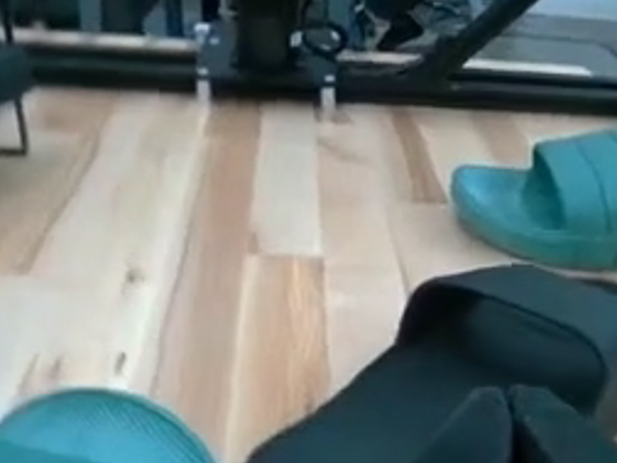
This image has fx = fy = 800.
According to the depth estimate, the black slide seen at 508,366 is 32.0 cm from the camera.
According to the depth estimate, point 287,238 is 49.4 cm from the camera.
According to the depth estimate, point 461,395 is 30.7 cm from the camera.
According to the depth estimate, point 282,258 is 47.1 cm from the camera.
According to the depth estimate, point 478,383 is 31.6 cm from the camera.
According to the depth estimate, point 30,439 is 29.2 cm from the camera.
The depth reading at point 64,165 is 58.1 cm.
